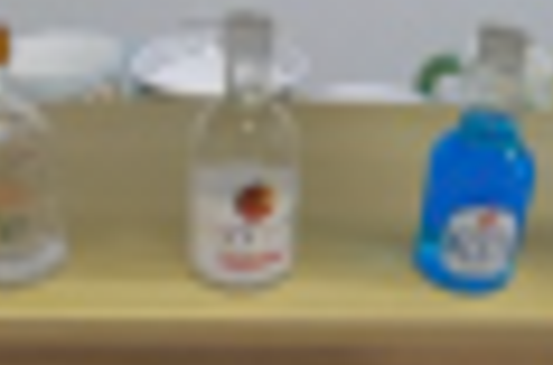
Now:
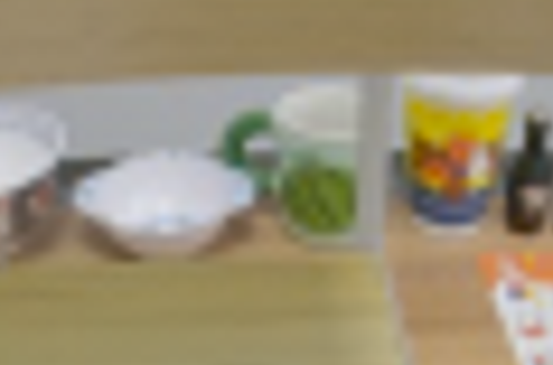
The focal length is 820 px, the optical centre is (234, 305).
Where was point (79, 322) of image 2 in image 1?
hidden
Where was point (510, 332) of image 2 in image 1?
out of view
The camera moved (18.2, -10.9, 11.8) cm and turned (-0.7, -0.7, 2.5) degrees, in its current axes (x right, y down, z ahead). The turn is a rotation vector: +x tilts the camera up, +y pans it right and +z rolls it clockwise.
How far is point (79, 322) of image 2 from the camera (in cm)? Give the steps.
In image 1: hidden, so can't triangulate
Depth by eye: about 29.6 cm
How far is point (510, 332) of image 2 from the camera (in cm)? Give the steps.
In image 1: out of view, so can't triangulate
Depth by eye: about 52.3 cm
